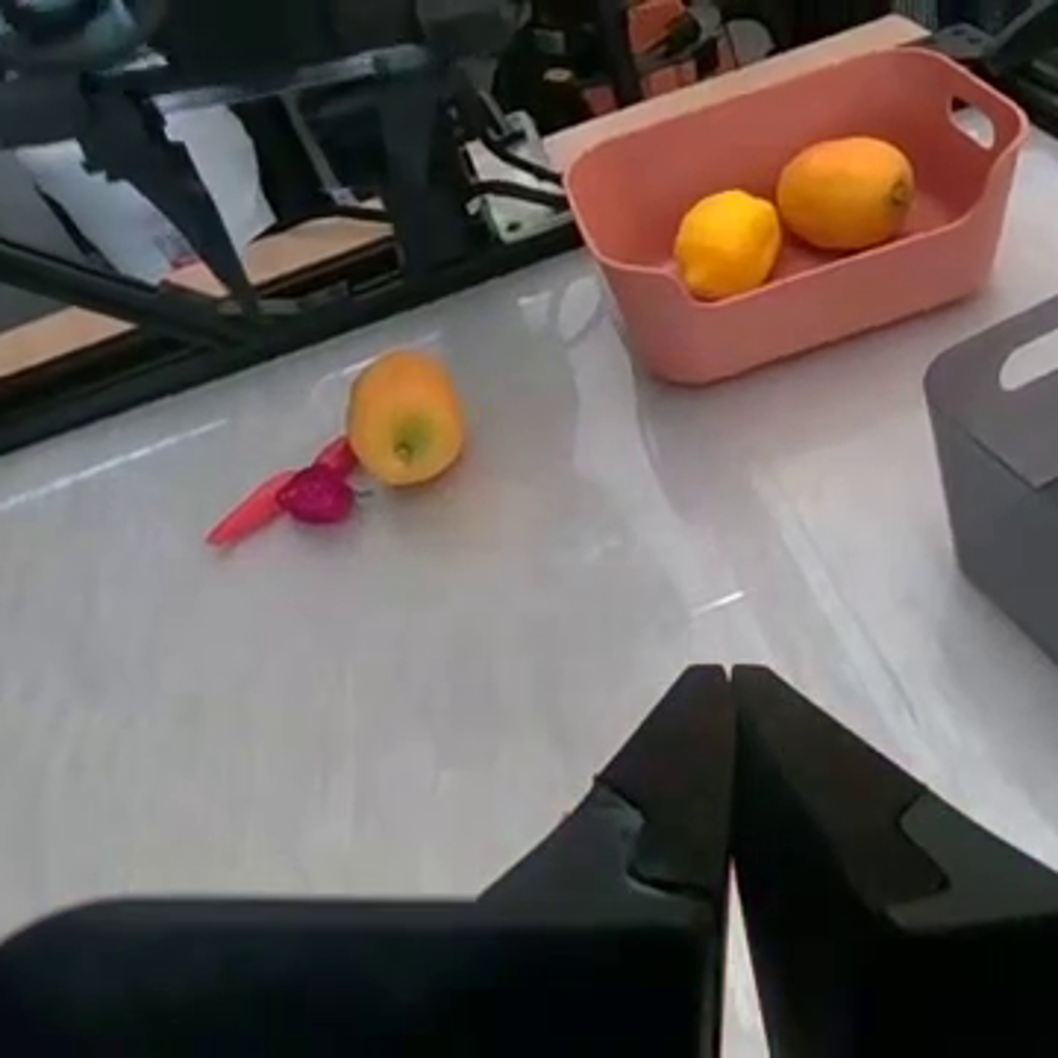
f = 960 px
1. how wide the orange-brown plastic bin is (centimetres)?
20.0 cm
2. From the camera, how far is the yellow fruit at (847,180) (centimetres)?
48.4 cm
